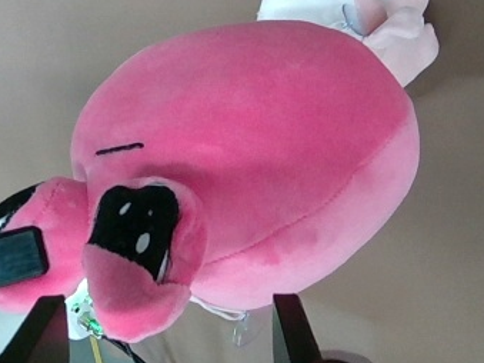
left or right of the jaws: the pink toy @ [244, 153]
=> right
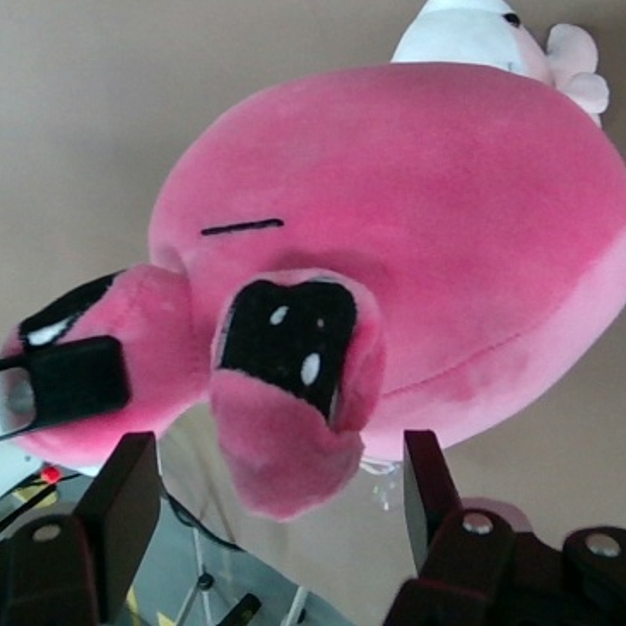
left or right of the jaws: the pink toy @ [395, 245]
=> right
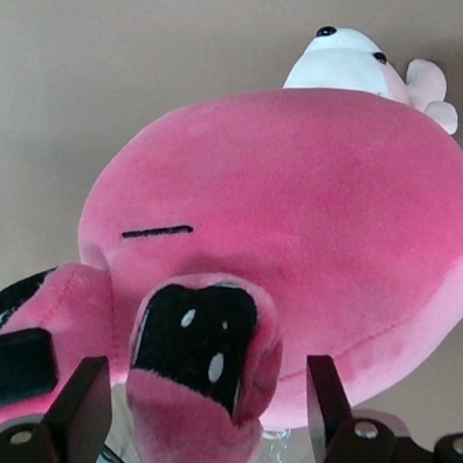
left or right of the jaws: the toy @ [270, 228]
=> right
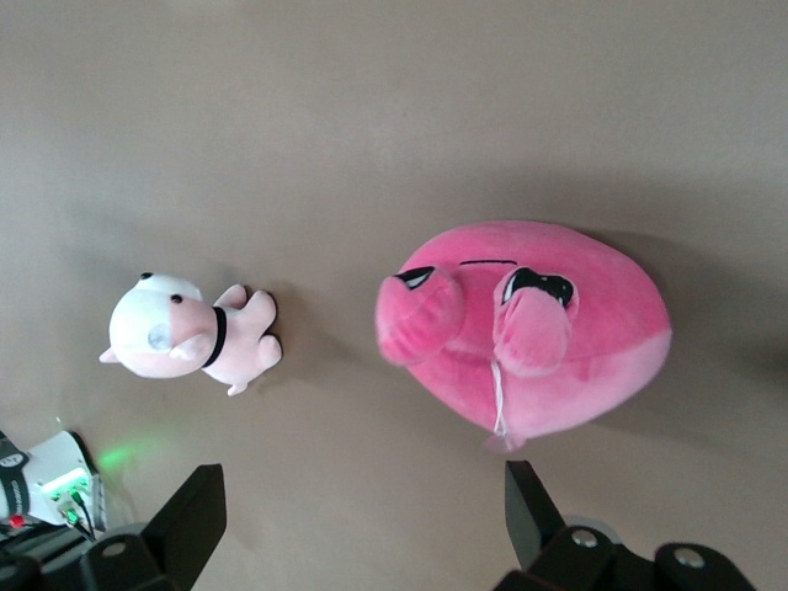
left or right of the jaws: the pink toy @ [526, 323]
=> right
